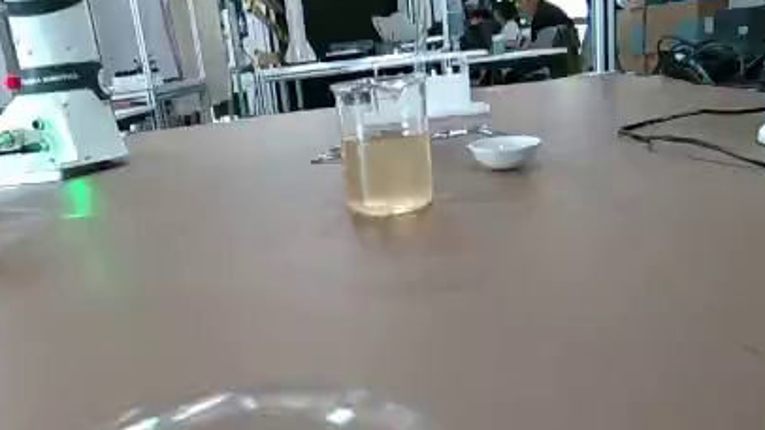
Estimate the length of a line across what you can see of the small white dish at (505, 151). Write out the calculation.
Real size: about 5.8 cm
Edge pixels: (472, 153), (536, 153)
Size in pixels = 536 - 472 = 64 px
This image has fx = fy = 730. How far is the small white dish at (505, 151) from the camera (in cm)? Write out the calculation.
Depth = focal length * real size / size in pixels = 730 * 5.8 / 64 = 66.2 cm
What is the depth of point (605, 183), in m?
0.592
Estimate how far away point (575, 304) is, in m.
0.346
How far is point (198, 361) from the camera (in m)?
0.334
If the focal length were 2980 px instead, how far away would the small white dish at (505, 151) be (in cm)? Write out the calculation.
Depth = focal length * real size / size in pixels = 2980 * 5.8 / 64 = 270.1 cm
